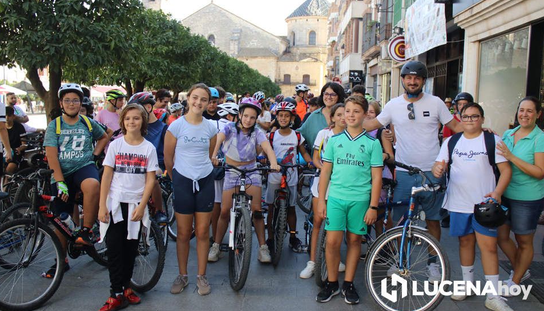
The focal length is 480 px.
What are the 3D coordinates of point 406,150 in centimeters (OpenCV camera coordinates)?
(137, -5, 493)

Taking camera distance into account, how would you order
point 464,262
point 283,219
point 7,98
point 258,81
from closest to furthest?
point 464,262, point 283,219, point 7,98, point 258,81

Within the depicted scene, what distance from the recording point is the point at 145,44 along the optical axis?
13730 millimetres

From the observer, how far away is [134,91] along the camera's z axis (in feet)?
67.4

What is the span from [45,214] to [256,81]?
5517 centimetres

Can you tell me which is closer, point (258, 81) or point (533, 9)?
point (533, 9)

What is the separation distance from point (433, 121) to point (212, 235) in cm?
310

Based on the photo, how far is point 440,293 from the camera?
12.9ft

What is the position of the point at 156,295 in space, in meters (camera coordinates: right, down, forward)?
(-1.10, 1.34, 4.59)

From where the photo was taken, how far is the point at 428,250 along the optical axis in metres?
4.24

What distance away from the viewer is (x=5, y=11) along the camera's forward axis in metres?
7.47

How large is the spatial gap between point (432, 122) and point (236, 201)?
2155 millimetres

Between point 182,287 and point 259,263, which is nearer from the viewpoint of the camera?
point 182,287

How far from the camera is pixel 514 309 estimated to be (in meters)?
4.30

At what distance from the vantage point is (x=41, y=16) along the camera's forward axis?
7563 millimetres

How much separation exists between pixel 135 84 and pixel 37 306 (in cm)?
1709

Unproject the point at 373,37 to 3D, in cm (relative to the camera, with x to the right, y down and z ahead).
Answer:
(506, -592, 2419)

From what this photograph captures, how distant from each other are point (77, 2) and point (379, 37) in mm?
17210

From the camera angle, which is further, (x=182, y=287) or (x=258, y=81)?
(x=258, y=81)

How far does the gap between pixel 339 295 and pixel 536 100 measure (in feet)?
8.49

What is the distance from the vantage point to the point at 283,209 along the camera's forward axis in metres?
5.44

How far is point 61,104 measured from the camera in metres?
4.96

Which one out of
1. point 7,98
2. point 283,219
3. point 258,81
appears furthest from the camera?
point 258,81
